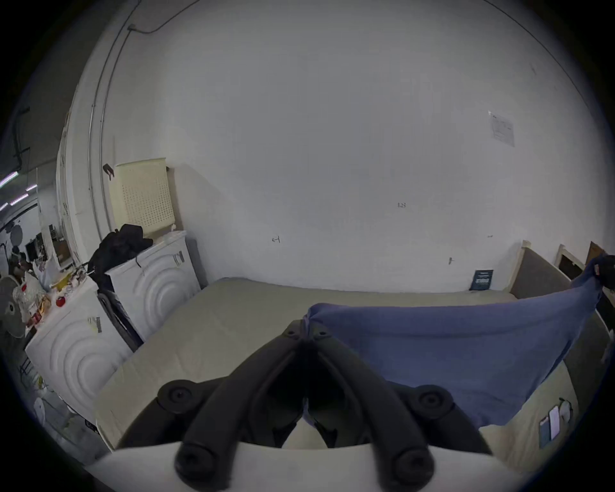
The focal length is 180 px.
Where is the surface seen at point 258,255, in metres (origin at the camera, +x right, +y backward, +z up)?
(-0.291, -1.038, -0.051)

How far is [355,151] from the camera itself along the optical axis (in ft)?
2.376

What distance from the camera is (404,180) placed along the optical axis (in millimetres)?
724

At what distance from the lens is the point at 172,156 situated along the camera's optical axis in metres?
0.910

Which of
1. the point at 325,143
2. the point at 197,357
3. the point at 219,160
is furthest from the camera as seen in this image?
the point at 219,160

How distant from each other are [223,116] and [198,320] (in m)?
1.068

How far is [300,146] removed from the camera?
765 millimetres

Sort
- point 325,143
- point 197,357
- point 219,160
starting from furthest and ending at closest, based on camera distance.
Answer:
point 219,160 > point 325,143 > point 197,357

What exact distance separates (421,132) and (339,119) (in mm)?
388

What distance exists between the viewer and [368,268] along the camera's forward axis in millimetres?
918

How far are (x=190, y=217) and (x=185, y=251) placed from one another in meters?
0.239

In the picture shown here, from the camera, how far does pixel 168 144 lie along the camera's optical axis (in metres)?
0.879

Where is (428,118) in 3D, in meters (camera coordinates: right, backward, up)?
(0.556, -0.578, 0.594)

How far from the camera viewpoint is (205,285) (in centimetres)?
126.3

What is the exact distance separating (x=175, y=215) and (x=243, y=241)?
61.7 centimetres

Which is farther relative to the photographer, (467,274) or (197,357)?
(467,274)

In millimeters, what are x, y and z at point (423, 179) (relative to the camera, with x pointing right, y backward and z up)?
(538, -698, 315)

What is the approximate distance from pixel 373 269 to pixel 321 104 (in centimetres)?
85.5

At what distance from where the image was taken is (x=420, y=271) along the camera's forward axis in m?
0.861

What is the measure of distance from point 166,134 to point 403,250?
168.5 centimetres

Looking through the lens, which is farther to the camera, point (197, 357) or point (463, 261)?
point (463, 261)

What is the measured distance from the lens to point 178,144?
870 mm

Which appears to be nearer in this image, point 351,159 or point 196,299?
point 351,159
